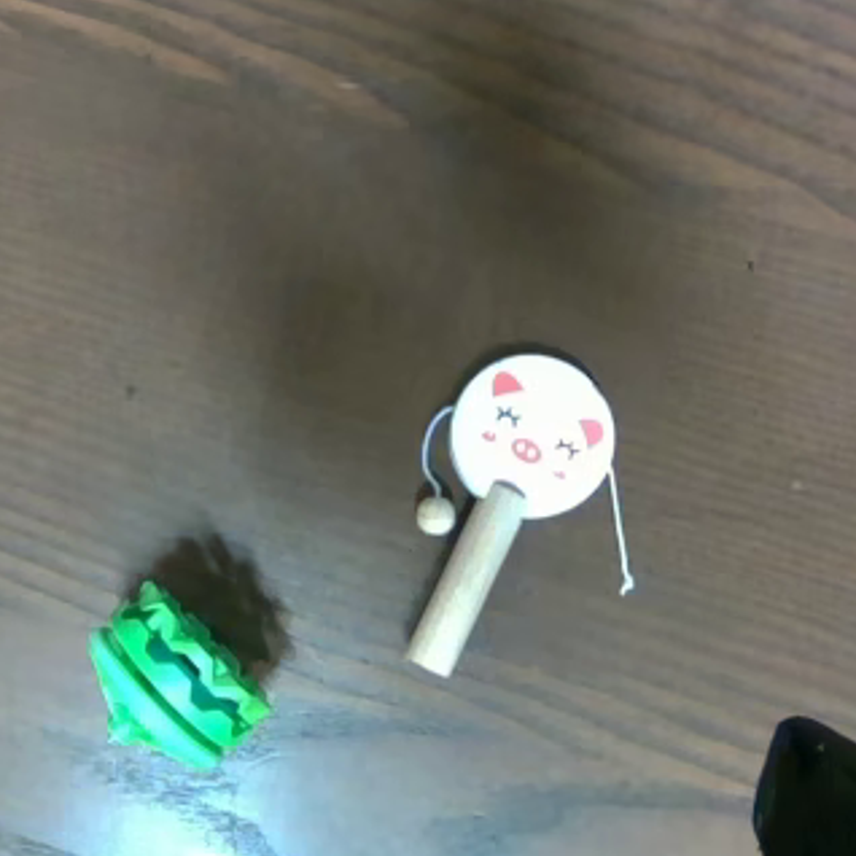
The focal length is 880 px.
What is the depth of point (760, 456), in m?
0.277
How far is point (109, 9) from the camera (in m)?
0.290
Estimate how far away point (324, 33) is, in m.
0.289
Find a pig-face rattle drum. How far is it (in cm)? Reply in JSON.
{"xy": [534, 426], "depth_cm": 26.8}
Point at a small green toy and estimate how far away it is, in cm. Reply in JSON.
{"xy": [189, 706], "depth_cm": 22.6}
